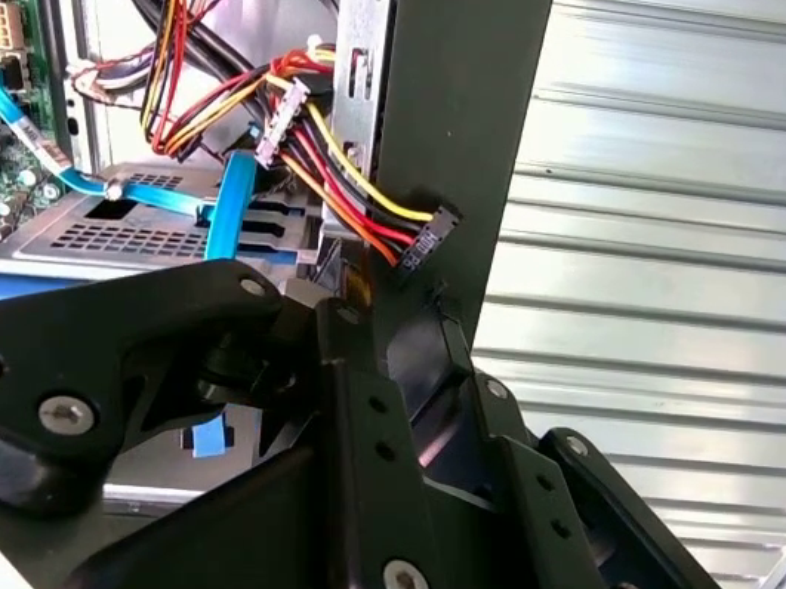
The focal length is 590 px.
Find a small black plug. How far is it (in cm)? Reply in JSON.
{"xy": [421, 236], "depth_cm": 14.8}
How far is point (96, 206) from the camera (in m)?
0.26
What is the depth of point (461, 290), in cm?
17.1
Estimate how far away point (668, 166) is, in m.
0.33
